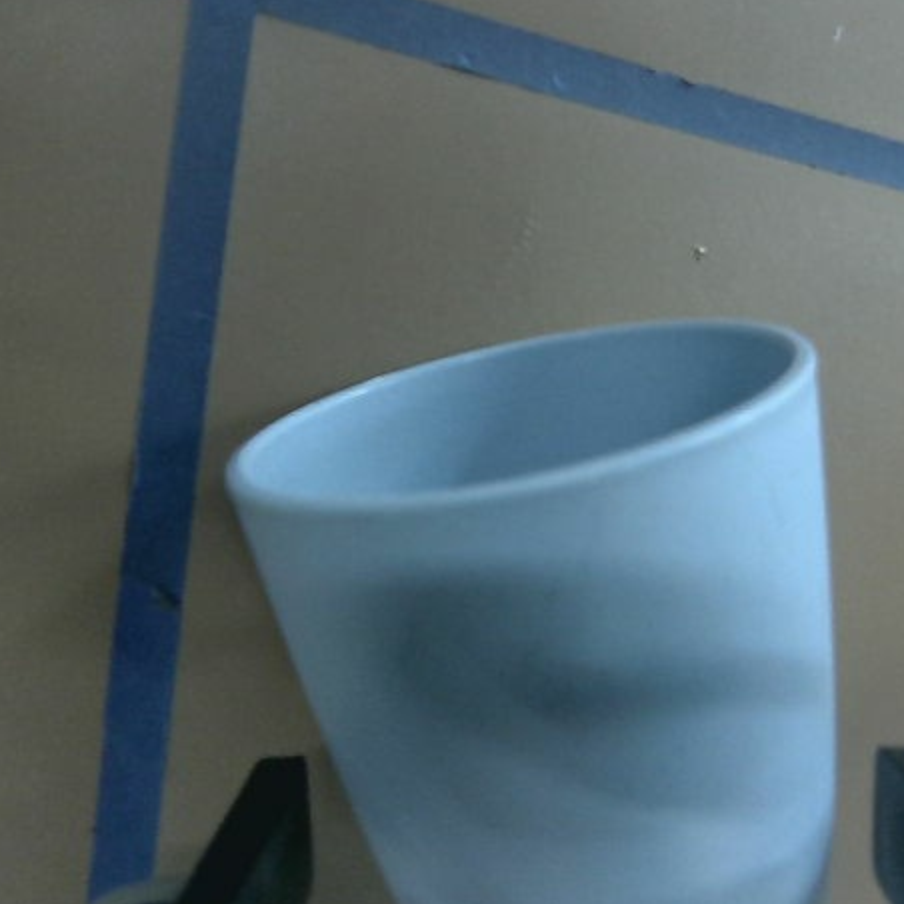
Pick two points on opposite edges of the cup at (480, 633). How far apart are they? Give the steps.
Actual size ≈ 9.5 cm
Endpoints: (288, 645), (833, 613)
Apparent size = √((833 - 288)² + (645 - 613)²) = 546 px
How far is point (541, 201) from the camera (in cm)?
16.0
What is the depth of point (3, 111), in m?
0.133
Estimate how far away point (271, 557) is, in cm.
14.1
